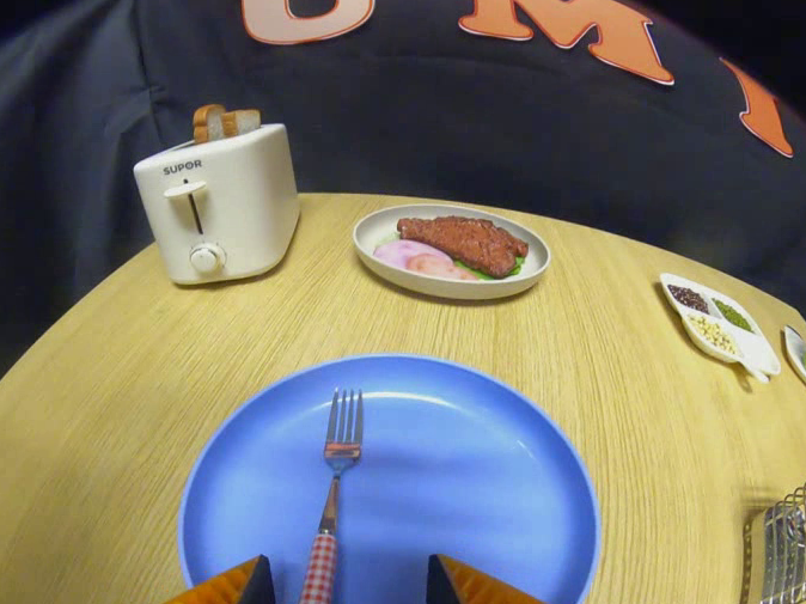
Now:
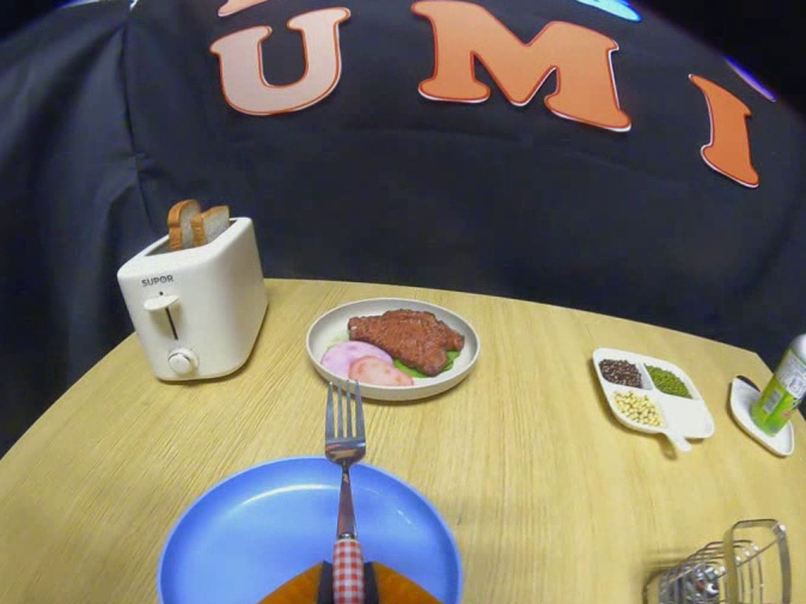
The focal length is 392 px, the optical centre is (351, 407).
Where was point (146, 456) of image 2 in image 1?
[160, 367]
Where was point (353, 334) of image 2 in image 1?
[404, 234]
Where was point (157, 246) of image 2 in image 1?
[179, 147]
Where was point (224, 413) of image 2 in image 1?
[257, 313]
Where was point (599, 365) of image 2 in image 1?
[668, 288]
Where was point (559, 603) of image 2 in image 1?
[672, 539]
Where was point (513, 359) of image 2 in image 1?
[580, 274]
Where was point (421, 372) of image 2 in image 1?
[487, 274]
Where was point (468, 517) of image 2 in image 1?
[569, 431]
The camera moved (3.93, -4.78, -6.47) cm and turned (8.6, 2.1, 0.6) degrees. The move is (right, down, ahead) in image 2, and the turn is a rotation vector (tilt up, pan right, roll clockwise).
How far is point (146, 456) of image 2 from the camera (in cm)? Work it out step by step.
Same point in image 1: (160, 367)
Lens distortion: too large to triangulate
Estimated depth: about 34.9 cm
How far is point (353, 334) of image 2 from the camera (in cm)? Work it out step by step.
Same point in image 1: (404, 234)
Lens distortion: too large to triangulate
Estimated depth: about 47.4 cm
